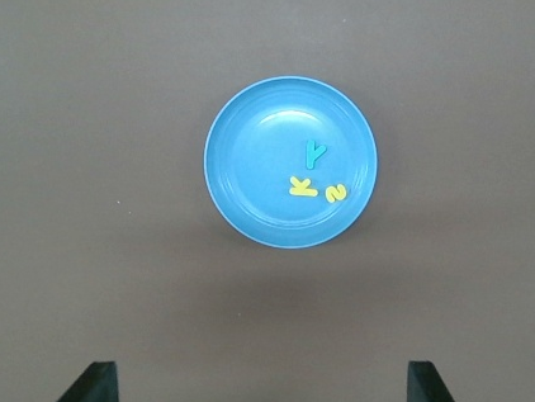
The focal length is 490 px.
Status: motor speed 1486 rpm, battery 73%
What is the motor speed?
1486 rpm
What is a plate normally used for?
Serving or holding food
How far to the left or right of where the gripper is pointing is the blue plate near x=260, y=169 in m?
Left 0.032 metres.
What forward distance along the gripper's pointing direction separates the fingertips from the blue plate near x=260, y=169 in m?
0.420 metres.
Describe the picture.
A round blue plate holding two yellow letter-shaped pieces and one teal one sits on a plain grey-brown surface, with two dark gripper tips at the bottom edge.
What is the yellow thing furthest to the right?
A small letter-shaped piece
